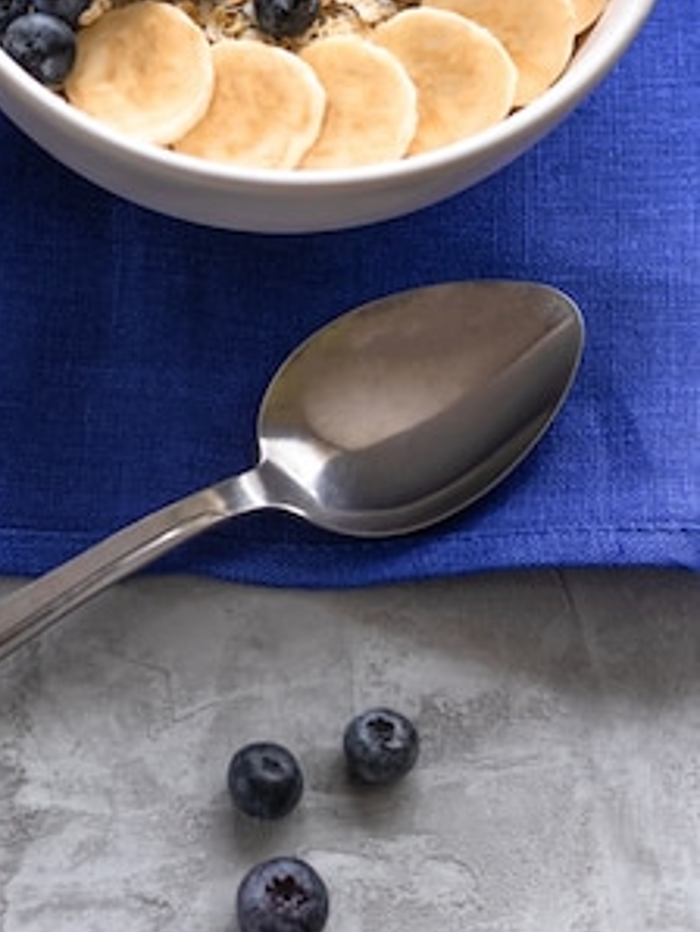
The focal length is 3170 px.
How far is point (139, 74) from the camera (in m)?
0.579
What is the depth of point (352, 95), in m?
0.576
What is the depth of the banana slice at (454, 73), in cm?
57.6
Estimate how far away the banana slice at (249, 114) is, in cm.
57.6
